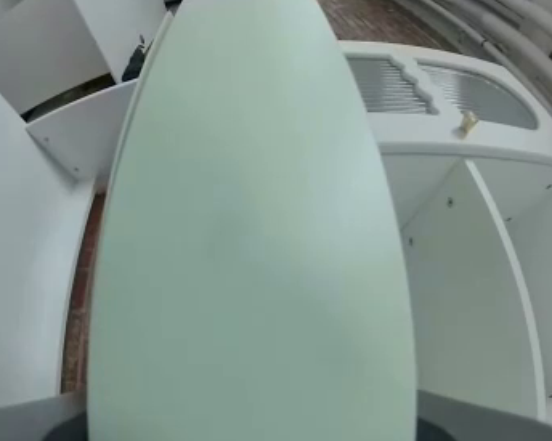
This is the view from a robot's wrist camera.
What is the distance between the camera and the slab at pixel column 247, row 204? Somewhere near 54 millimeters.
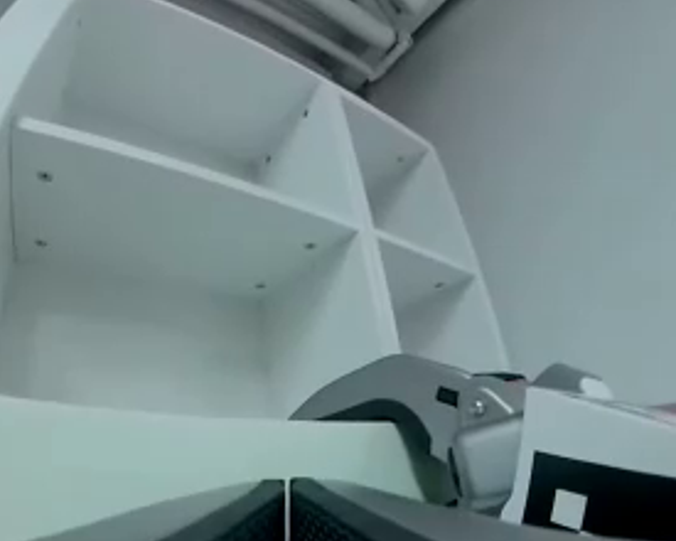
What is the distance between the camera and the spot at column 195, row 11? Somewhere near 1038 millimeters.
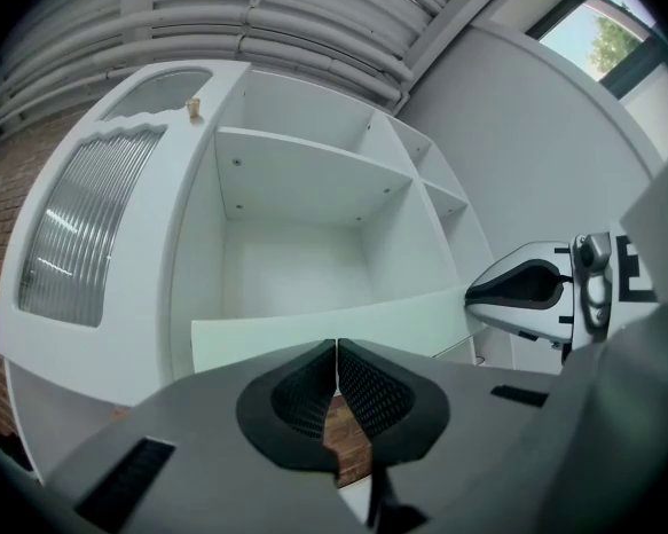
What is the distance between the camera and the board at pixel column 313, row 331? Somewhere near 118 millimeters.
